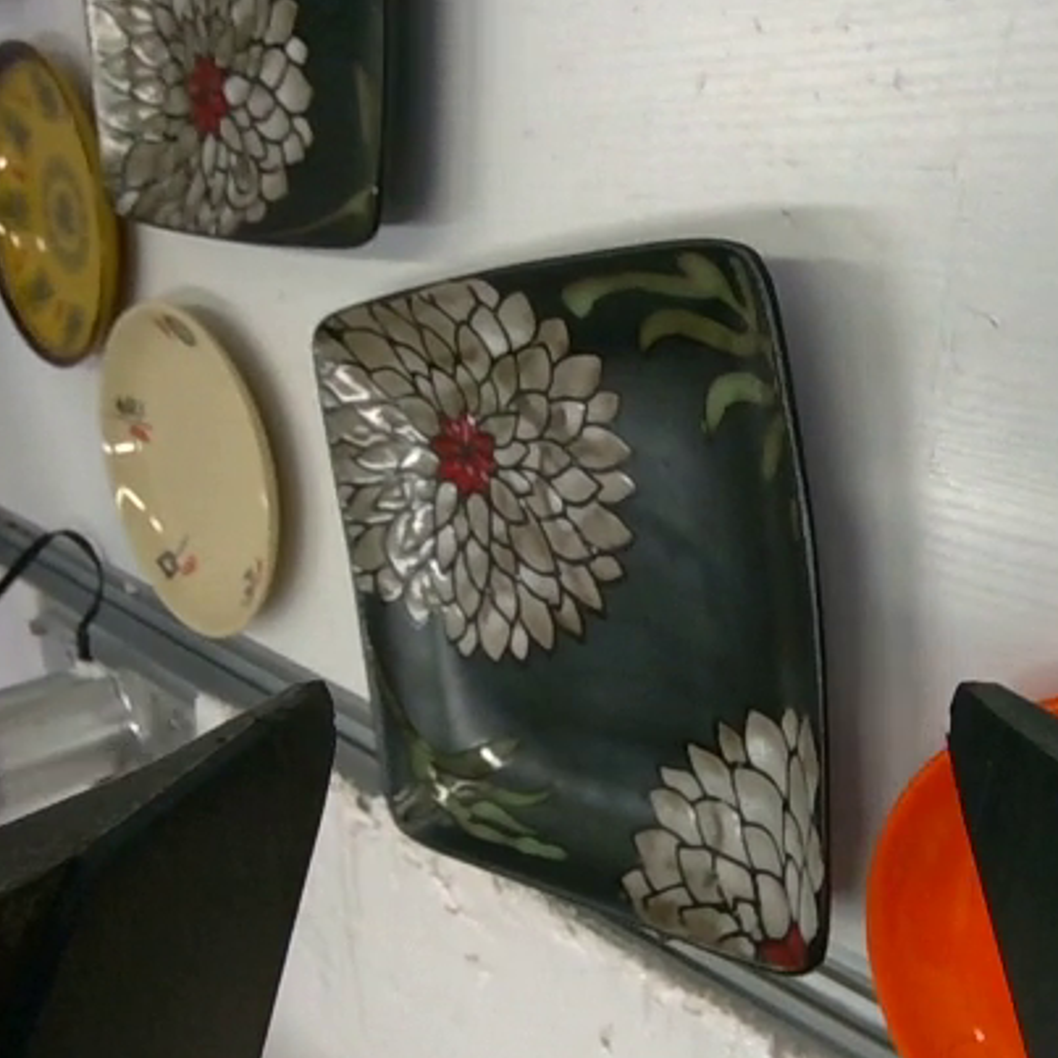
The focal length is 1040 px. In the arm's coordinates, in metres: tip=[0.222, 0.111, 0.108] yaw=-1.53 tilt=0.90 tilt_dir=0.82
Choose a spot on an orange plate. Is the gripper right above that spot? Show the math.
Orange plate: at (922, 964)
Going straight down, the gripper lands at: (983, 549)
Error right in the picture ~ -0.003 m
Error up in the picture ~ -0.104 m
Picture right, in the arm's axes = (cos(yaw), sin(yaw)) = (cos(-1.53), sin(-1.53)) = (0.041, -0.999)
Picture up, in the arm's axes = (-sin(yaw), cos(yaw)) = (0.999, 0.041)
Move = error right * picture right + error up * picture up = -0.003 * (0.041, -0.999) + (-0.104) * (0.999, 0.041) = (-0.104, -0.001) m
New position = tip + move = (0.222, 0.111) + (-0.104, -0.001) = (0.118, 0.110) m
Length of the move = sqrt((-0.104)**2 + (-0.001)**2) = 0.104 m
Lined up (within 0.02 m)? 0.104 >= 0.02, so no
